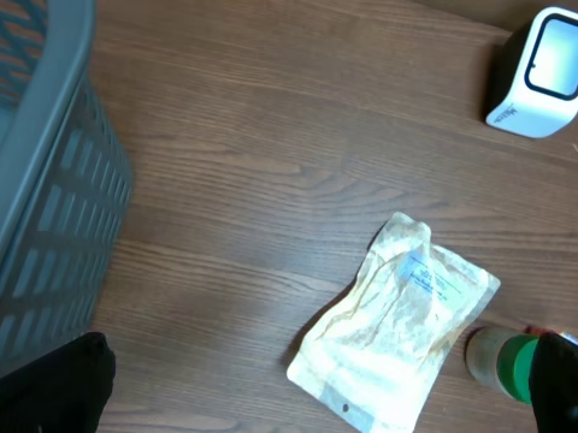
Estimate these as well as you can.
the green-lidded jar at (x=501, y=348) L/R of the gripper = right
claw tip to the beige pouch at (x=378, y=343) distance = 34.4 centimeters
forward reach from the jaw tips to the basket at (x=25, y=179) = 7.6 centimeters
the basket at (x=25, y=179) in-plane TCP correction = left 11.2 centimeters, then up 1.7 centimeters
